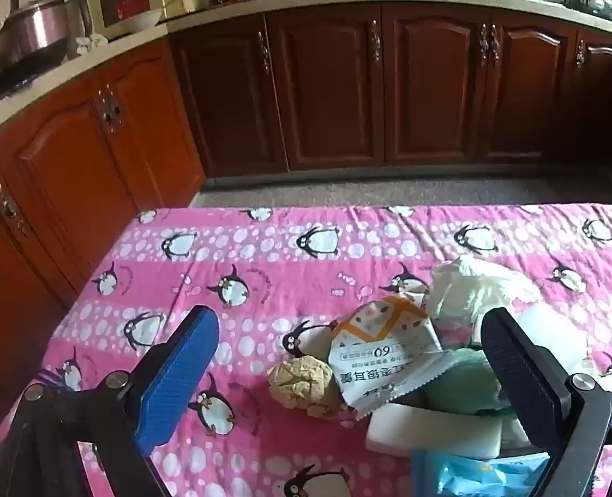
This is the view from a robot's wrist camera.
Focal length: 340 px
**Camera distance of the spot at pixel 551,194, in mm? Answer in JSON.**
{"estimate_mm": 1173}

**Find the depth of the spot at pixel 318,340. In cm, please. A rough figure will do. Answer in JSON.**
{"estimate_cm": 31}

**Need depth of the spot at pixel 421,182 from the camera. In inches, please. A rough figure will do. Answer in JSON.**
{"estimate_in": 53}

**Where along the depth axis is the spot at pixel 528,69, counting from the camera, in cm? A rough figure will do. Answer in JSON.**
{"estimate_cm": 94}

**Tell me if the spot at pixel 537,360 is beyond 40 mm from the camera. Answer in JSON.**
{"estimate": true}

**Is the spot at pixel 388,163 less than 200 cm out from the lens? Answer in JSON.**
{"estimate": true}

